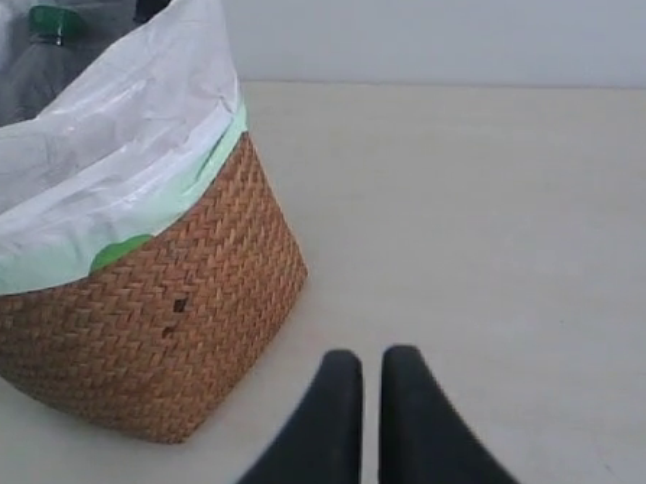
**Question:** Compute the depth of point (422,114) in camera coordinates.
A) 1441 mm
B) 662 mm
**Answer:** B) 662 mm

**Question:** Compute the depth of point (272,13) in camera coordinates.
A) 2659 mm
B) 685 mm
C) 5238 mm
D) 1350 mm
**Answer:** B) 685 mm

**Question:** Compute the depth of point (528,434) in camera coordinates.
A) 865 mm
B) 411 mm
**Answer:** B) 411 mm

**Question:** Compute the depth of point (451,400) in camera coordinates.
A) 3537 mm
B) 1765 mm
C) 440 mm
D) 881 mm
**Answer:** C) 440 mm

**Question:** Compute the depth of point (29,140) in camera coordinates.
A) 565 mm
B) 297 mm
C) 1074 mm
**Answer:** B) 297 mm

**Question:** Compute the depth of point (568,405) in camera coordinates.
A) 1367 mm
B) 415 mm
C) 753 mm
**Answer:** B) 415 mm

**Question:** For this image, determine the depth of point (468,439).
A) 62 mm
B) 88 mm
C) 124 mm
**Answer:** B) 88 mm

